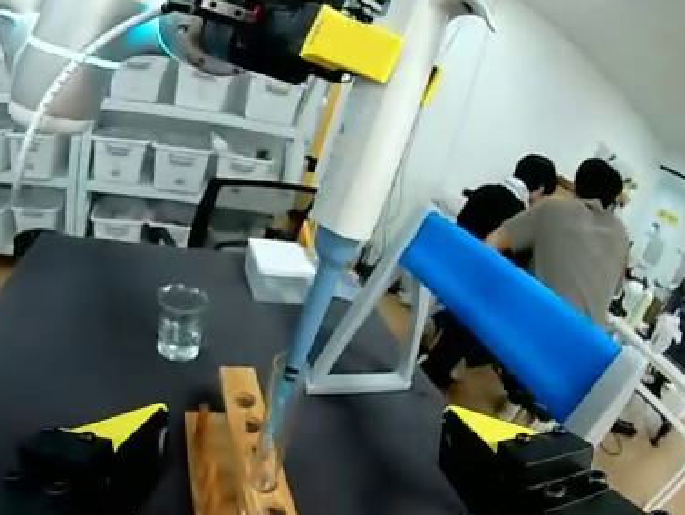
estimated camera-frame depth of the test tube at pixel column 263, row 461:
237mm
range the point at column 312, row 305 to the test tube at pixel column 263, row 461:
134mm
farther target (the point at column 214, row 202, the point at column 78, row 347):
The point at column 214, row 202
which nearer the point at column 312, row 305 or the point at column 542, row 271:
The point at column 312, row 305
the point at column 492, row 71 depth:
2669mm
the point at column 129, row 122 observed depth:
1821mm
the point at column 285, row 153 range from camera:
2289mm
